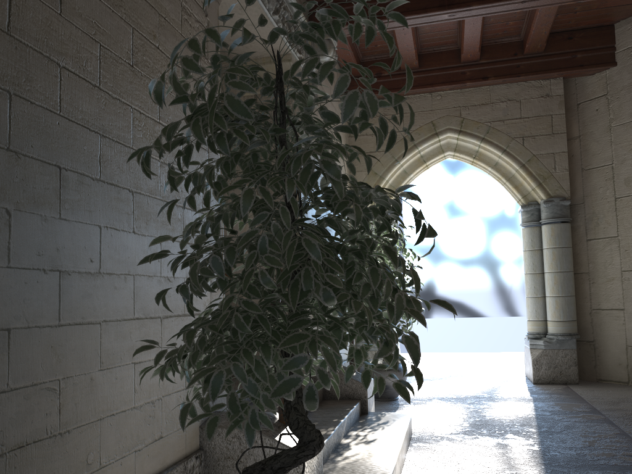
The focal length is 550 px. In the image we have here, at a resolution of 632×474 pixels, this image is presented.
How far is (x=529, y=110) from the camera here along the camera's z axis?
5.36m

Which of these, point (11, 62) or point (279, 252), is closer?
point (279, 252)

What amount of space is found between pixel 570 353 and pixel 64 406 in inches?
189

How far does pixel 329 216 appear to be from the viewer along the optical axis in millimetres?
1501

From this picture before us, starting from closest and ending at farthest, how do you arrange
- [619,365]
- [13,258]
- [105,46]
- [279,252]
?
[279,252] → [13,258] → [105,46] → [619,365]

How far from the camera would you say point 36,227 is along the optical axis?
1332mm

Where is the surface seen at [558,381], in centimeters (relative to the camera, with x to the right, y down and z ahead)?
(227, 112, 512)

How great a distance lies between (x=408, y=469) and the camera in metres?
2.74

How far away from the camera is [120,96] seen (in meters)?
1.71

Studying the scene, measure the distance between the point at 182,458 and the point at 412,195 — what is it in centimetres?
131

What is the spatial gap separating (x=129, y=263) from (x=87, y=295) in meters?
0.23

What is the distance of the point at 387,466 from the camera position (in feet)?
7.97

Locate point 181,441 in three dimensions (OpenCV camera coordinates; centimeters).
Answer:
(-49, 65, 199)

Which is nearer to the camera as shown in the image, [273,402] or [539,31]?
[273,402]

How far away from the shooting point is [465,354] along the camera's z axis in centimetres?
795

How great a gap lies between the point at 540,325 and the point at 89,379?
477cm

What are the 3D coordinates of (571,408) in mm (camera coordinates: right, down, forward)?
(1895, 1083, 4060)

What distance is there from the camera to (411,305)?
1.26 meters

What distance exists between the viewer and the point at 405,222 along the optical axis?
24.4ft

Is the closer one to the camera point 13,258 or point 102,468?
point 13,258

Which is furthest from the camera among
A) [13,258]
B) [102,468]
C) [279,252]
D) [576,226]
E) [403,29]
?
[576,226]

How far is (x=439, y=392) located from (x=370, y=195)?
385cm

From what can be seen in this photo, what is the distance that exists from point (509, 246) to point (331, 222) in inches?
244
